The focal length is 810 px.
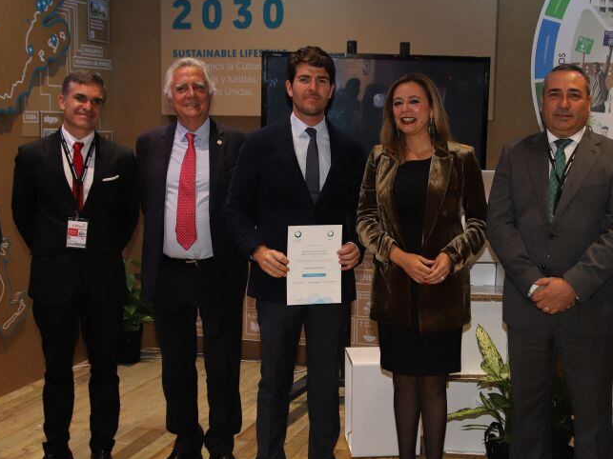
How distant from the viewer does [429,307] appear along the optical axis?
2.91m

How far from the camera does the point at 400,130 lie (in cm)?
299

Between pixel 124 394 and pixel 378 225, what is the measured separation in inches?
98.6

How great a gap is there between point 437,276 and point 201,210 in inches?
42.3

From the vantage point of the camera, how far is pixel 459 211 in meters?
2.98

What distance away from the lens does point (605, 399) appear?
290 cm

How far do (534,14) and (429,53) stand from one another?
679 millimetres

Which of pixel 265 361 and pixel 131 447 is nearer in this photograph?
pixel 265 361

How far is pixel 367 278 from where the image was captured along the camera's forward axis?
5043 mm

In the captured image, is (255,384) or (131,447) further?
(255,384)

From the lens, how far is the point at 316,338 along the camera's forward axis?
10.5 feet

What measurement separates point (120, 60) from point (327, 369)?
11.1 feet

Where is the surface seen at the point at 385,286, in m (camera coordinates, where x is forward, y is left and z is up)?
(2.98, -0.29, -0.21)

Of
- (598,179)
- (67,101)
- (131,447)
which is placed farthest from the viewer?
(131,447)

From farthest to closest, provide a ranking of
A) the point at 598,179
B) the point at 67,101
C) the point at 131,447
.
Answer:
1. the point at 131,447
2. the point at 67,101
3. the point at 598,179

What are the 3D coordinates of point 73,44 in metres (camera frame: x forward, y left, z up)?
(5.43, 1.50, 1.20)

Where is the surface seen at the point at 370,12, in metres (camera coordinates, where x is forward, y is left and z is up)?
(5.16, -0.41, 1.38)

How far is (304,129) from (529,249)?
0.97 meters

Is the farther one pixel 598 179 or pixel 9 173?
pixel 9 173

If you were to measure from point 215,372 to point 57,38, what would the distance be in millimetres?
2763

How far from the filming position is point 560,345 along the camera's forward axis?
2.90m

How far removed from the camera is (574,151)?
9.40ft

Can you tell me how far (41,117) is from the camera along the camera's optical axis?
514 cm
